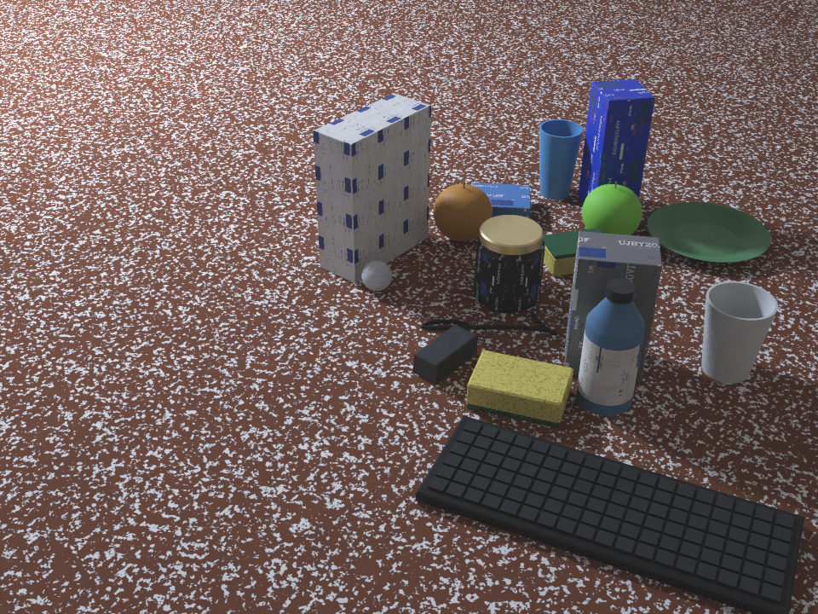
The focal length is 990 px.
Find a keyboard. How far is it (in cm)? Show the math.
Location: (619, 515)
Opposite edges: (434, 462), (795, 570)
Size in the image = √((795 − 434)² + (570 − 462)²) = 377 px
True size ≈ 35.6 cm
Depth = focal length × true size / size in the image = 990 × 35.6 / 377 = 93.5 cm
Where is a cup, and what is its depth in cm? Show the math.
Location: (733, 333)
Opposite edges: (709, 376), (749, 284)
Size in the image = √((749 − 709)² + (376 − 284)²) = 100 px
True size ≈ 11.7 cm
Depth = focal length × true size / size in the image = 990 × 11.7 / 100 = 115.8 cm
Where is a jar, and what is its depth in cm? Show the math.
Location: (509, 263)
Opposite edges: (505, 312), (513, 215)
Size in the image = √((513 − 505)² + (312 − 215)²) = 97 px
True size ≈ 12.5 cm
Depth = focal length × true size / size in the image = 990 × 12.5 / 97 = 127.6 cm
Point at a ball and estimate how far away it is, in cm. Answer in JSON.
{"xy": [377, 275], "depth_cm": 128.0}
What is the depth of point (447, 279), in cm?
133.2
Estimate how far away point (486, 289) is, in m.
1.254
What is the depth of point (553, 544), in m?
0.941
